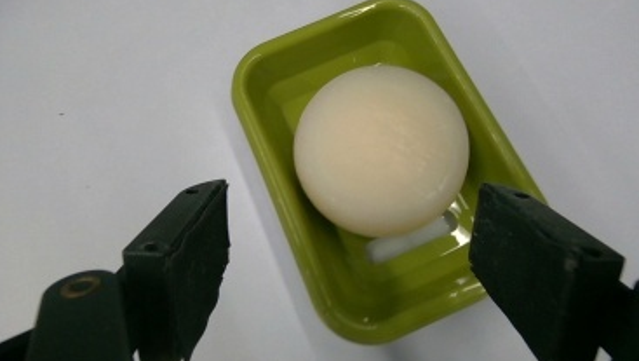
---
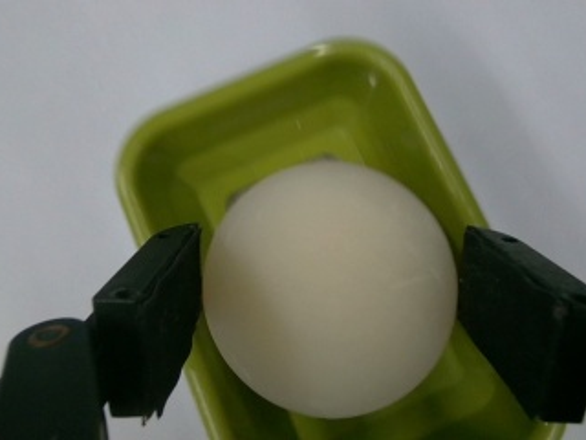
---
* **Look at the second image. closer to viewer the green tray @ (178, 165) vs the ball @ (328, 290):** the ball
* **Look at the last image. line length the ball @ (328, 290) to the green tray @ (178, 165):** 6.7 centimeters
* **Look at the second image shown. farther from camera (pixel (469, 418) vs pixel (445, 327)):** pixel (469, 418)
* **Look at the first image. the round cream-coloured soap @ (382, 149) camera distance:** 13.6 centimeters
